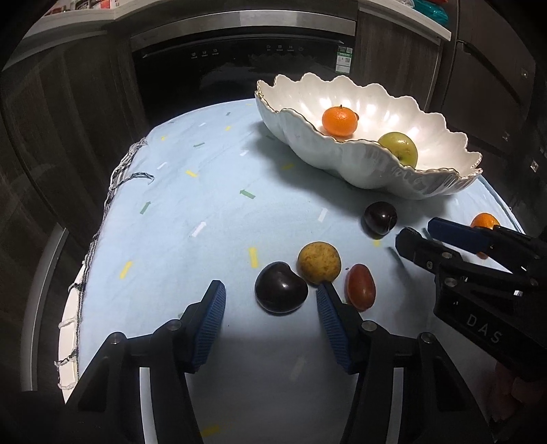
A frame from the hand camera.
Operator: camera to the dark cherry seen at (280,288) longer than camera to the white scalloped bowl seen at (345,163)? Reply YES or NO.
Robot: NO.
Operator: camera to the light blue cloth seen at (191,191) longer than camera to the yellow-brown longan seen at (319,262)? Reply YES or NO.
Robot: YES.
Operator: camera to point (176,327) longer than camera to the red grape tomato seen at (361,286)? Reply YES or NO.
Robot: NO.
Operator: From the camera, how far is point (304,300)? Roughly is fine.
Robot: 0.11 metres.
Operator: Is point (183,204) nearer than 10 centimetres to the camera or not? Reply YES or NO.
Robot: NO.
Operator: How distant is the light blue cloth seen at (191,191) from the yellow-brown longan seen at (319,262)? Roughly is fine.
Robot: 0.13 metres.
